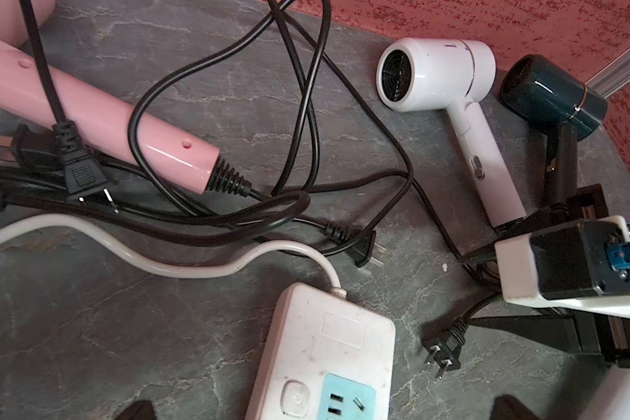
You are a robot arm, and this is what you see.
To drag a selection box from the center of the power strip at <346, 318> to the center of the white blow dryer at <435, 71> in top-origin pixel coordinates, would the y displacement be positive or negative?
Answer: Negative.
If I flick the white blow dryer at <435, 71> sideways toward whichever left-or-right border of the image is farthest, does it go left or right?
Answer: Left.
